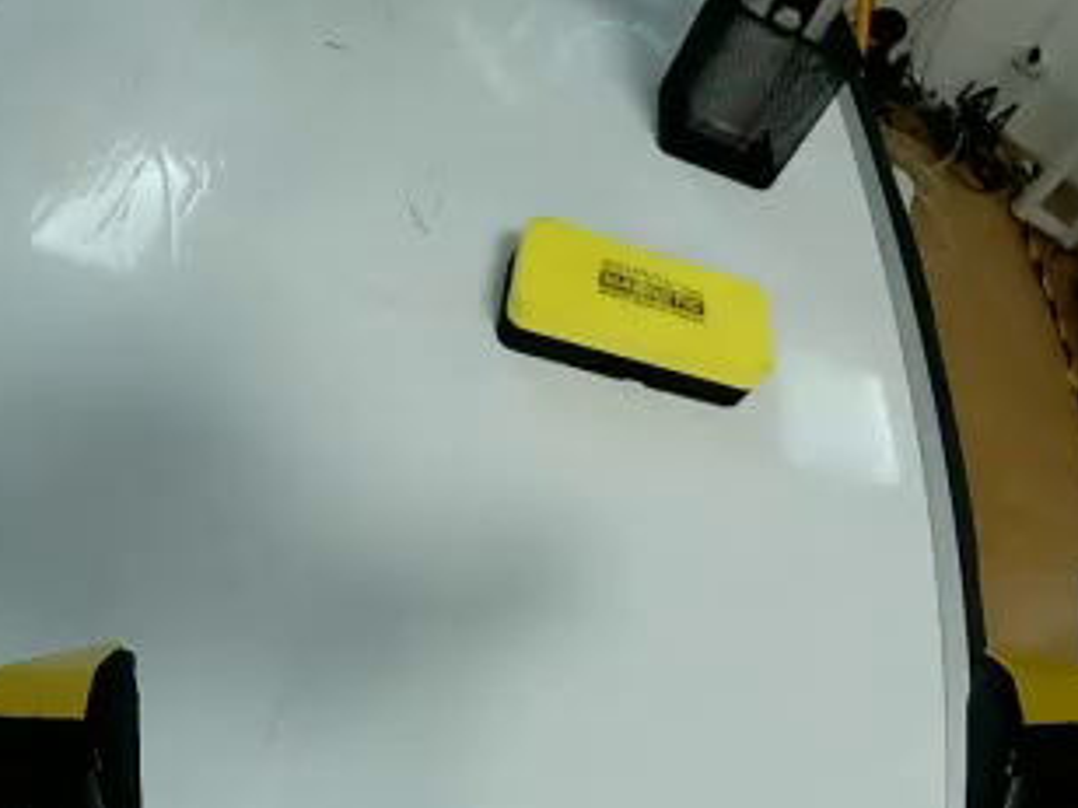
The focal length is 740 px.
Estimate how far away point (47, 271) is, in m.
0.236
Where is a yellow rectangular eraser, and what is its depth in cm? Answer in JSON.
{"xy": [593, 302], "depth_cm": 28.1}
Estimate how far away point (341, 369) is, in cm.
25.8
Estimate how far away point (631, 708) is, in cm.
22.2
